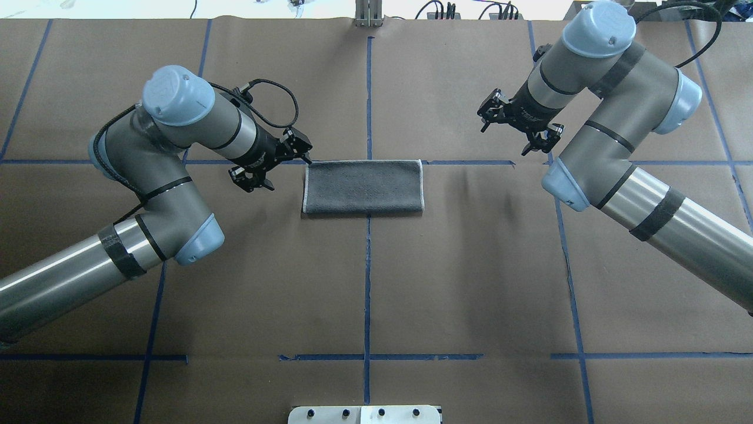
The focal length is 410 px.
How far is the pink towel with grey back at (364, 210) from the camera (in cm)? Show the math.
Actual size ≈ 24.7 cm
Edges: (305, 212), (424, 209)
Apparent size = √((424 − 305)² + (212 − 209)²) = 119 px
Depth = focal length × actual size / apparent size = 410 × 24.7 / 119 = 85.1 cm
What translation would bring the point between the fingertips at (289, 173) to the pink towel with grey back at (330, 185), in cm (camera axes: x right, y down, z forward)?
7.7, 2.1, 5.3
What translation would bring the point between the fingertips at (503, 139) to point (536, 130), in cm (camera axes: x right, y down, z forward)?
3.3, -0.1, -8.6
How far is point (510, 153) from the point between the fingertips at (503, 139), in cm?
9.7
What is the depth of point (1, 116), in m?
0.929
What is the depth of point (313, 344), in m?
0.764
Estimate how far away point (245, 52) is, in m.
0.997
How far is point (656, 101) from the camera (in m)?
0.528
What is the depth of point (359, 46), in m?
1.013
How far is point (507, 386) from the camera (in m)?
0.739
